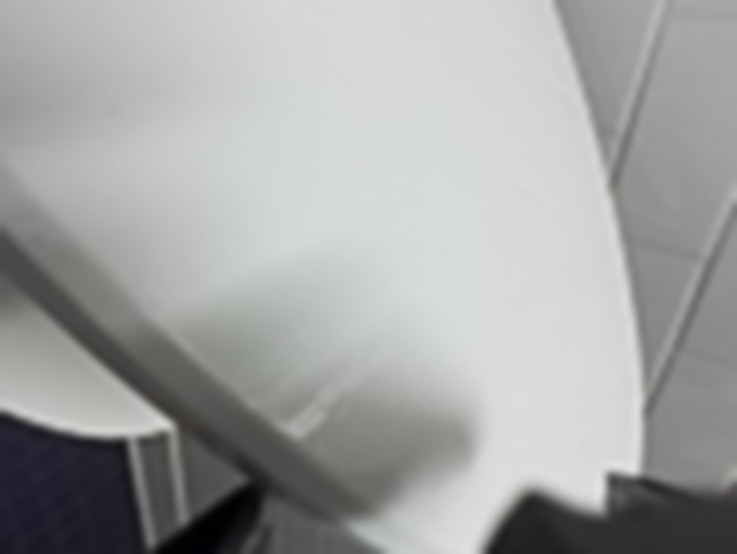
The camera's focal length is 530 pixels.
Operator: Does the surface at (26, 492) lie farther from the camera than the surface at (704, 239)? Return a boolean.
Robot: true
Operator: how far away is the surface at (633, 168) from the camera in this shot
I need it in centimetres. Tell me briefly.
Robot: I'd estimate 36.3 centimetres.
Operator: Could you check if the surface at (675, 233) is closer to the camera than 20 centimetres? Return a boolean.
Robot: false
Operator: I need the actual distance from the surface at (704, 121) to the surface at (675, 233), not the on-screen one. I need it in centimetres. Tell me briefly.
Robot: Looks like 7.2 centimetres.
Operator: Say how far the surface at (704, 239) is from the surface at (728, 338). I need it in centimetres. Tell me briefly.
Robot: Best guess: 7.1 centimetres.
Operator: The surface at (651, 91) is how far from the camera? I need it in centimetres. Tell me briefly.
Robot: That's 34.4 centimetres.
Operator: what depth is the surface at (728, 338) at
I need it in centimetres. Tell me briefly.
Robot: Estimated at 36.0 centimetres.
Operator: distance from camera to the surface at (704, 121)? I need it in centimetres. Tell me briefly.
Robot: Around 33.3 centimetres.
